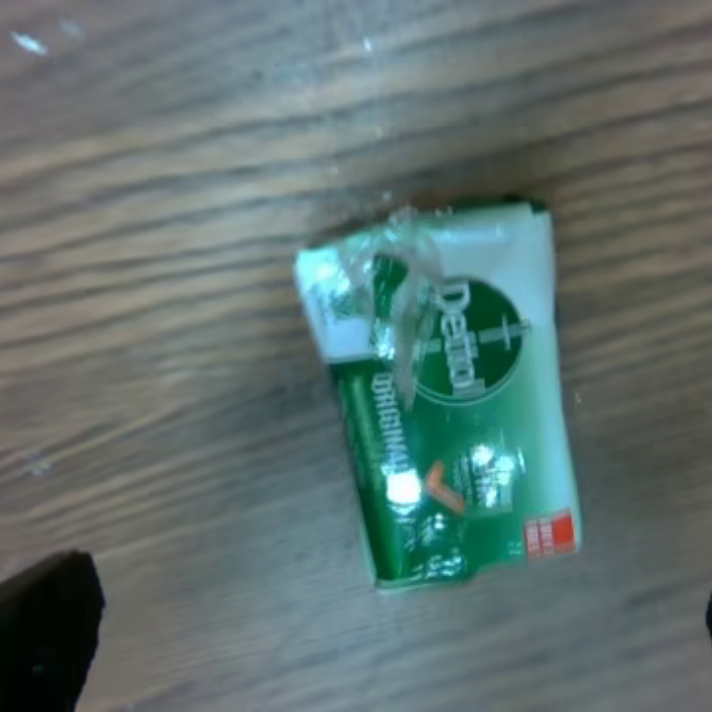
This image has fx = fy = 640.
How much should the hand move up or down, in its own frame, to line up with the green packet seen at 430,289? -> up by 1 inch
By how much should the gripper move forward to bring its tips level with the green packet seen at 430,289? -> 2 inches
